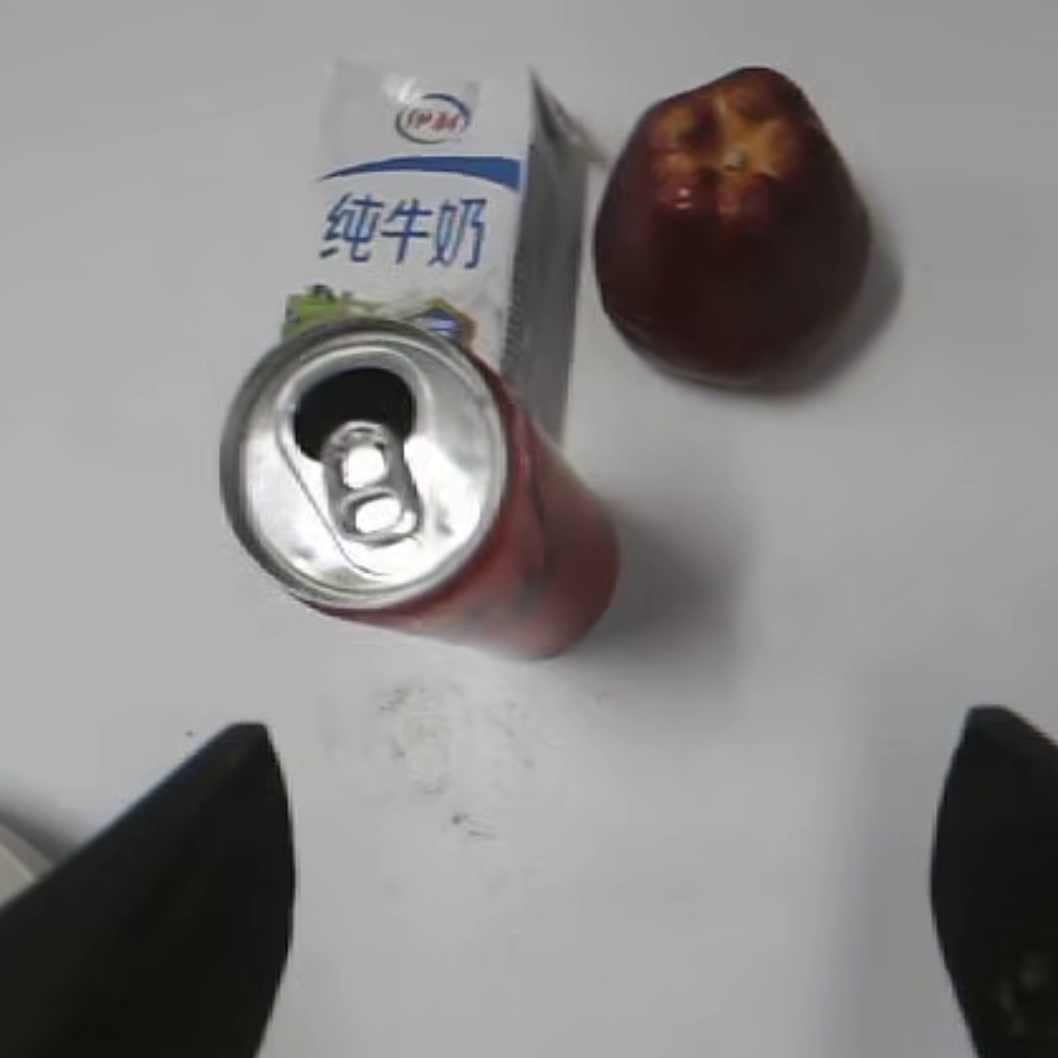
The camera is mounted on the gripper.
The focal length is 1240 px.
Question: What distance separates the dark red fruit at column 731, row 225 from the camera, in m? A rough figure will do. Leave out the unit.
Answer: 0.29

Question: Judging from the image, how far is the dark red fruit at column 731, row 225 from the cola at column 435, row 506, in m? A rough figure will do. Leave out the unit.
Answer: 0.11

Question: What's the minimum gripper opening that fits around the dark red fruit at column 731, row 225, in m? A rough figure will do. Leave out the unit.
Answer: 0.07

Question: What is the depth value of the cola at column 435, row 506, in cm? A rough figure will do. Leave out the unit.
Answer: 22

